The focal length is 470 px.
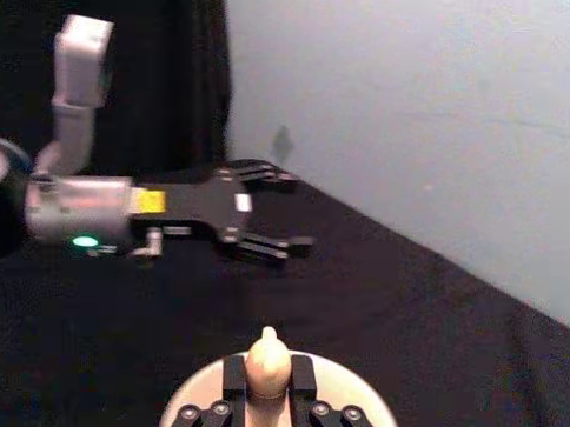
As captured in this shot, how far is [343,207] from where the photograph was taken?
0.709m

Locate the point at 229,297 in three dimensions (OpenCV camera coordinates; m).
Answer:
(-0.060, 0.089, 0.489)

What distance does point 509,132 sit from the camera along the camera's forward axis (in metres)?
0.483

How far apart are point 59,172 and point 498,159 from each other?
0.423m

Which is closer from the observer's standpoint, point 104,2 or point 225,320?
point 225,320

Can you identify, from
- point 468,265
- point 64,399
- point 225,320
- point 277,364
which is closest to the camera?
point 277,364

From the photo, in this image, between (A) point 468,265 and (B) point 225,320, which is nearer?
(B) point 225,320

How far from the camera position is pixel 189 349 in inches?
16.13

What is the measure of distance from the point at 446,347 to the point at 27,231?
0.373 metres

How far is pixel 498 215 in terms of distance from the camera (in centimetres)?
51.2

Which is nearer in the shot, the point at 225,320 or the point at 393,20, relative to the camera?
the point at 225,320

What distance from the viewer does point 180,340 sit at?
421 mm

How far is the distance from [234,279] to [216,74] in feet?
1.858

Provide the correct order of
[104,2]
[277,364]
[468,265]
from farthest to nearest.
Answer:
[104,2] > [468,265] > [277,364]

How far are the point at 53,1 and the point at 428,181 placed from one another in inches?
27.87

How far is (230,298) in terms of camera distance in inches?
19.15

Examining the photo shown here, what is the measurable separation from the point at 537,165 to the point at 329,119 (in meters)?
0.326

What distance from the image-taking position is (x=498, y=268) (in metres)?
0.525

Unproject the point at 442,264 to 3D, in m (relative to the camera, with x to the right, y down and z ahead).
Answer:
(0.184, 0.060, 0.560)

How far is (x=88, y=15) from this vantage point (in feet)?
2.718

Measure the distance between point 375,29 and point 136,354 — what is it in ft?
1.574

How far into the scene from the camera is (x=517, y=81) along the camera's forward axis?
0.466 metres

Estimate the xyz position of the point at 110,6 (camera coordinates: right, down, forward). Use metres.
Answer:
(-0.325, -0.386, 0.841)
